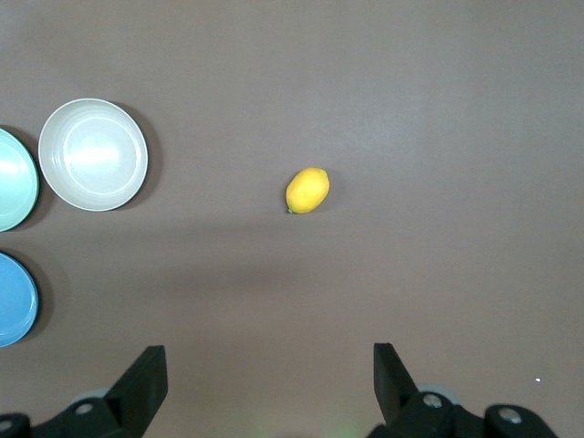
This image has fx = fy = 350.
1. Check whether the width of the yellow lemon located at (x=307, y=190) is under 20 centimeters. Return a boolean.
true
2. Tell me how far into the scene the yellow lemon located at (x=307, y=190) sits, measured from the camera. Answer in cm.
About 58.6 centimeters.
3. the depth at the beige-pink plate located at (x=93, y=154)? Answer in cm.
About 64.3 centimeters.
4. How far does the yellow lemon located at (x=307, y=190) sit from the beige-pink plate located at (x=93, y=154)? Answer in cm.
Roughly 40.1 centimeters in a straight line.
